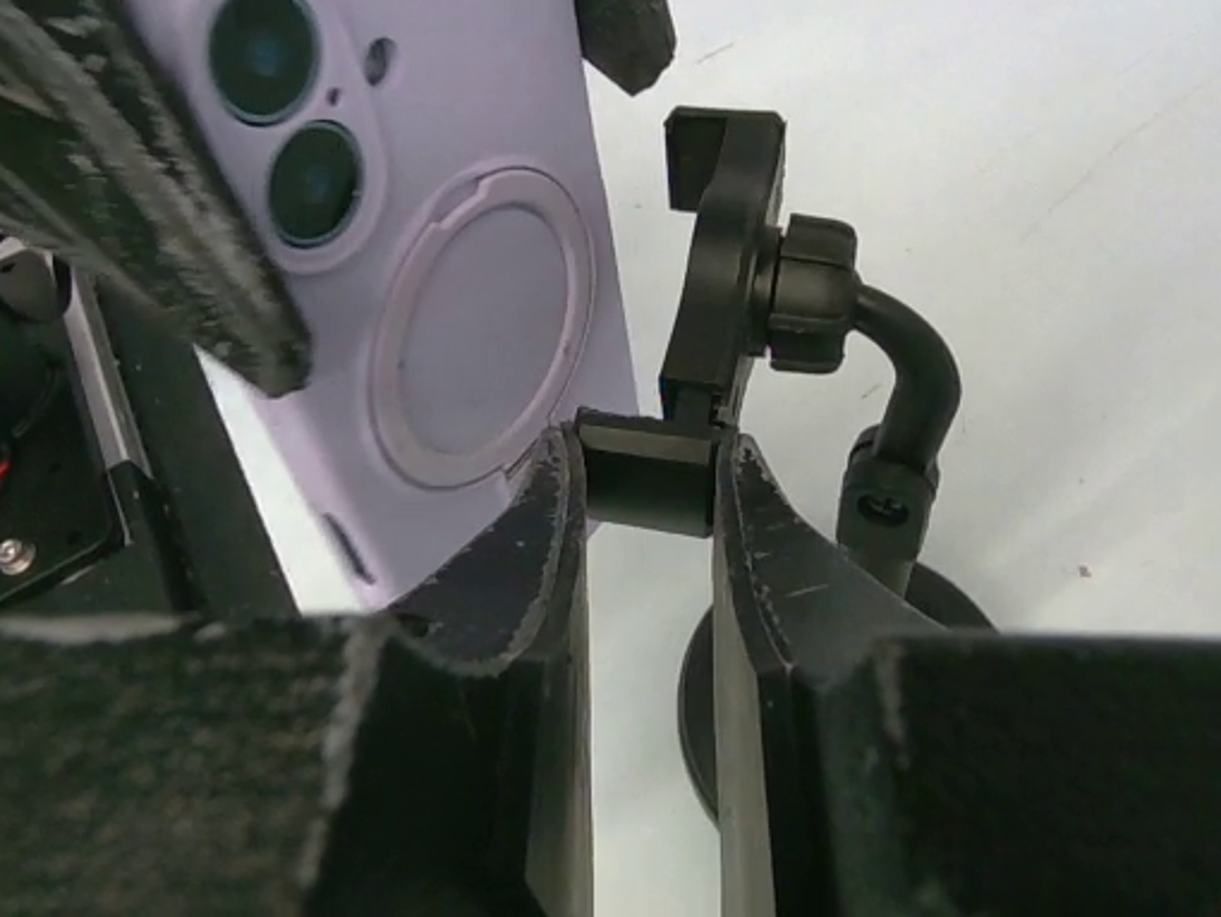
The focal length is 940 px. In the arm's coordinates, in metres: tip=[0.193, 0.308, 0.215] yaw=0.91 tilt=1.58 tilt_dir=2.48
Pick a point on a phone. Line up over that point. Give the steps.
Phone: at (405, 175)
Where the gripper would land: (659, 454)
Error right in the picture ≈ -0.033 m
Error up in the picture ≈ 0.024 m
Picture right, in the arm's axes = (cos(yaw), sin(yaw)) = (cos(0.91), sin(0.91)) = (0.614, 0.790)
Picture up, in the arm's axes = (-sin(yaw), cos(yaw)) = (-0.790, 0.614)
Move = error right × picture right + error up × picture up = -0.033 × (0.614, 0.790) + 0.024 × (-0.790, 0.614) = (-0.039, -0.011) m
Goal = tip + move = (0.193, 0.308) + (-0.039, -0.011) = (0.154, 0.297) m
Length of the move = √((-0.039)² + (-0.011)²) = 0.041 m
Lined up before the move (within 0.02 m)? 0.041 ≥ 0.02, so no
